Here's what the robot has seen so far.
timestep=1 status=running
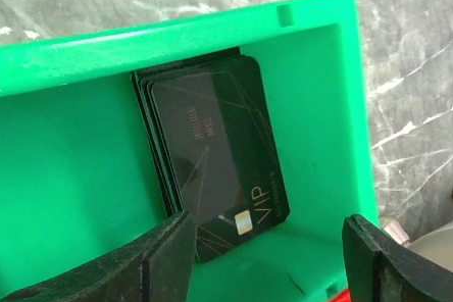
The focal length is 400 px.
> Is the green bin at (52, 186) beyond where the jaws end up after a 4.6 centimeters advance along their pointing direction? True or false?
False.
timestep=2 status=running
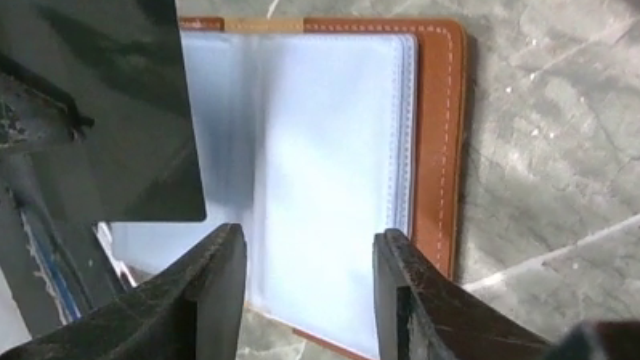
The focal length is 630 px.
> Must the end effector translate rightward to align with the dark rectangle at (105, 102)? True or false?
False.
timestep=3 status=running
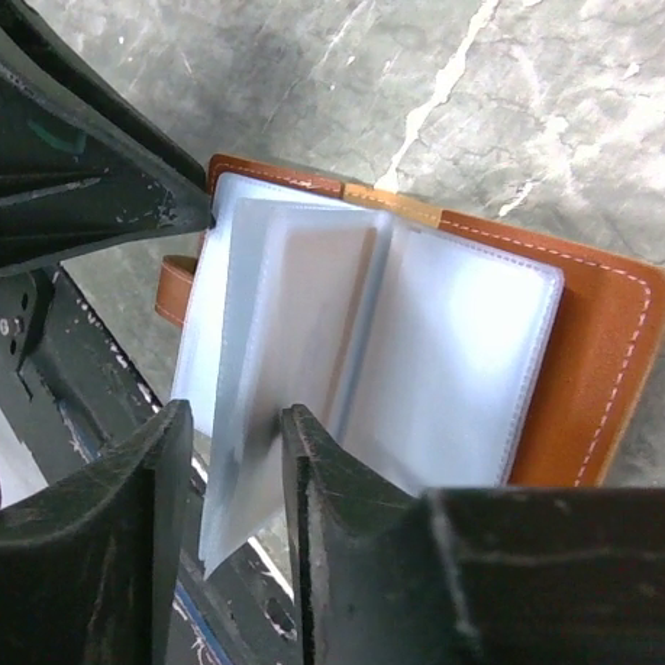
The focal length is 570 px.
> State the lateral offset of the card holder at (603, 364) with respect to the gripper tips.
8 centimeters to the right.
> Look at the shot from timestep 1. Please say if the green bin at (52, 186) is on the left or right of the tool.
Left.
